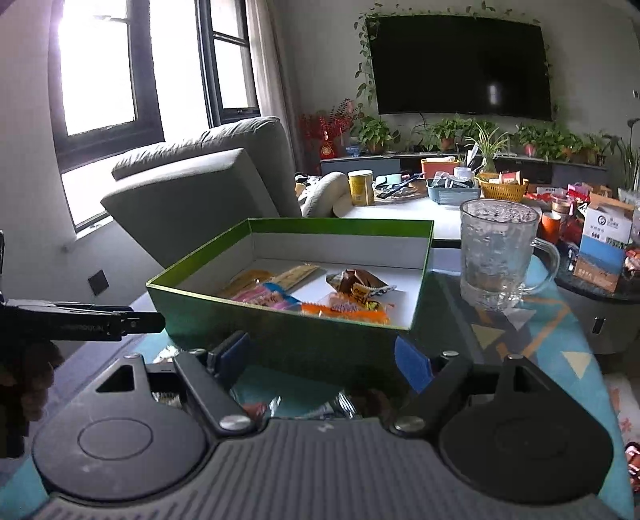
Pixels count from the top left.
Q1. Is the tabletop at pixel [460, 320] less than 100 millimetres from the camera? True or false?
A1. False.

